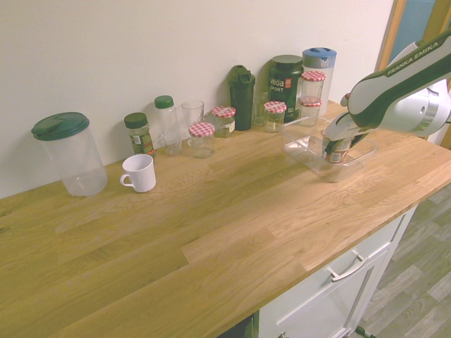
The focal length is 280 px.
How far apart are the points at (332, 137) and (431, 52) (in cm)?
29.9
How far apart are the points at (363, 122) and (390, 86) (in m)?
0.08
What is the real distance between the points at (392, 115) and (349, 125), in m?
0.15
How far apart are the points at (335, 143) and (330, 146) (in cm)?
3.1
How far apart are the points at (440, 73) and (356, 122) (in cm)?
16.2
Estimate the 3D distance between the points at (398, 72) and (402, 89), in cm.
3.1
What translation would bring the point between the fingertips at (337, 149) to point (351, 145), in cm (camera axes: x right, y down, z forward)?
3.5, -1.1, -1.8
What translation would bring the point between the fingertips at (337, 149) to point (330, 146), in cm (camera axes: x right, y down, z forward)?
-3.5, -0.7, -3.7
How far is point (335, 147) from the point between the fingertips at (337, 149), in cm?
5.8
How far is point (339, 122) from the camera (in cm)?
65.2
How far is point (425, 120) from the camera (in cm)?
50.3
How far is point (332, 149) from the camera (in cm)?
77.4
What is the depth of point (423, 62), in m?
0.41
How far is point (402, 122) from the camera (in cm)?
50.7
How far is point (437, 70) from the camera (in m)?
0.39
